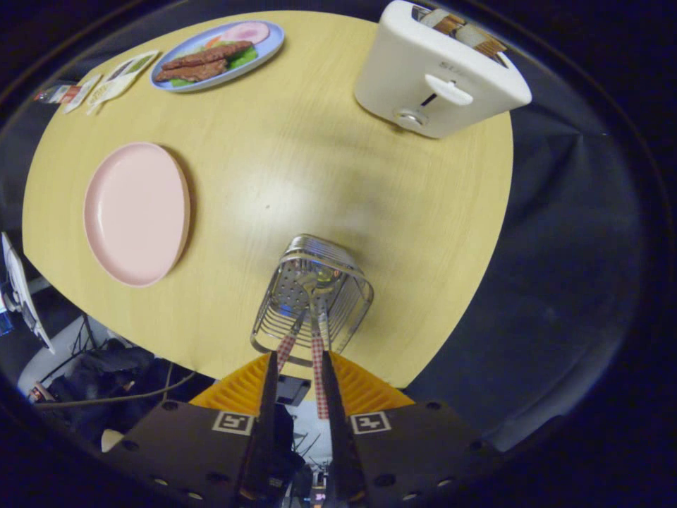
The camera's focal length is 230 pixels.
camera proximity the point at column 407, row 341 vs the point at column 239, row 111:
point at column 239, row 111
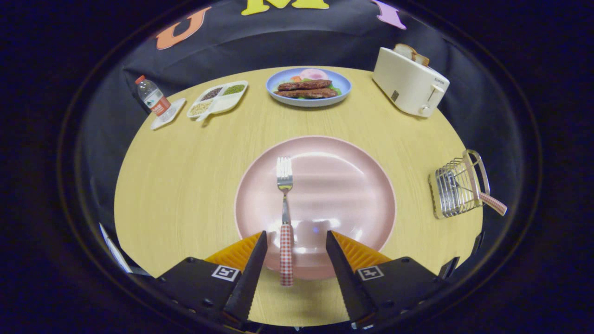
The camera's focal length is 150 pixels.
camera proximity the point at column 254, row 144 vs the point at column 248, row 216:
point at column 248, row 216
